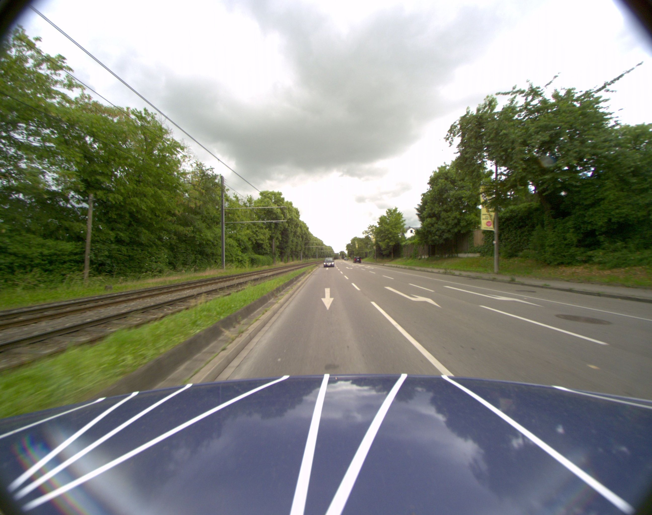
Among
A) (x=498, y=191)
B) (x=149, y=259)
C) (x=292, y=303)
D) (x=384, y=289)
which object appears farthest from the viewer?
(x=149, y=259)

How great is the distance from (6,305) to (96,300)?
232cm

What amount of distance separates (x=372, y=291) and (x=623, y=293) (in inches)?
379

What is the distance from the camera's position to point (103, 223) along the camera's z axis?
14428mm

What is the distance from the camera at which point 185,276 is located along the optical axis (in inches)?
760

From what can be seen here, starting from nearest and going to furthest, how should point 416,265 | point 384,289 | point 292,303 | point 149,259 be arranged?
point 292,303, point 384,289, point 149,259, point 416,265

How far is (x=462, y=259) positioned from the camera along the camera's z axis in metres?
26.1

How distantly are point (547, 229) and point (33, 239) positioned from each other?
93.5 ft

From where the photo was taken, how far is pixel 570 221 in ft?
45.7

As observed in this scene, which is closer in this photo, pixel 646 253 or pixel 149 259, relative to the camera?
pixel 646 253

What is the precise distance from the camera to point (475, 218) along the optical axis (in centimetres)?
2567

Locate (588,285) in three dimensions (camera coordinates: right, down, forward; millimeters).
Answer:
(12622, 1242, 11045)

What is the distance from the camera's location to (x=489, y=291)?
10.1 m

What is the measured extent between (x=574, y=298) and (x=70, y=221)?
24.8 meters

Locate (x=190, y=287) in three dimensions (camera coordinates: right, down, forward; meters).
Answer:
(-8.99, 1.82, 15.08)

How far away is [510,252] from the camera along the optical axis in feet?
66.4

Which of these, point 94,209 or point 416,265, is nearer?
point 94,209

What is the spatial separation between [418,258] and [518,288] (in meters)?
27.4

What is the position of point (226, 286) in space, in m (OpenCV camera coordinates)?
(-6.68, 1.73, 15.19)

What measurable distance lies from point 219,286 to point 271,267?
23.6 metres

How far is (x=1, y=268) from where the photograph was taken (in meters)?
9.52

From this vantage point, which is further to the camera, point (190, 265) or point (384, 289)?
point (190, 265)

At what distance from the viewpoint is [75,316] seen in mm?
7436
